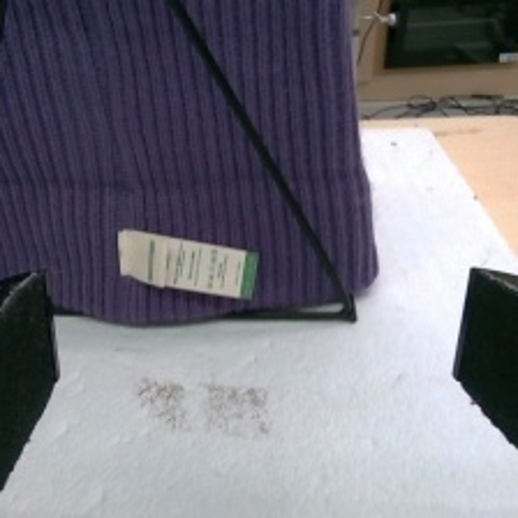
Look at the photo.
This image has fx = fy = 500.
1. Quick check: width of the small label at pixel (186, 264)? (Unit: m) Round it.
0.02
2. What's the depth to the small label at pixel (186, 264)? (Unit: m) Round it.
0.21
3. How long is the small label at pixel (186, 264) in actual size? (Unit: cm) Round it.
6
